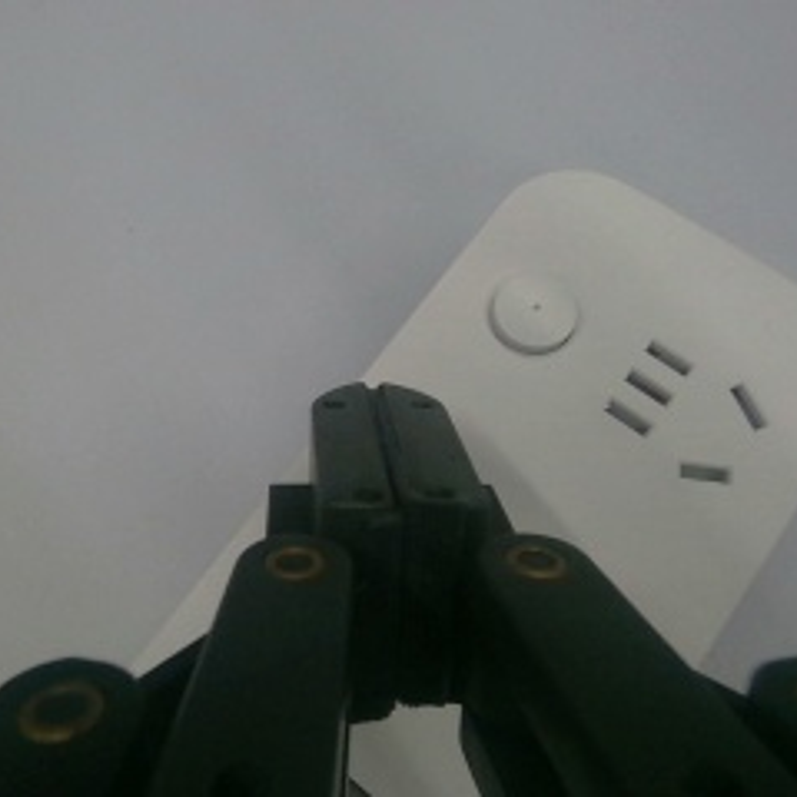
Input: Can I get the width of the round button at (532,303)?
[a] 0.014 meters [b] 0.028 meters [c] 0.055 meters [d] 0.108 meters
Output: a
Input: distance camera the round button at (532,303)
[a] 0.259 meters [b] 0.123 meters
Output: b
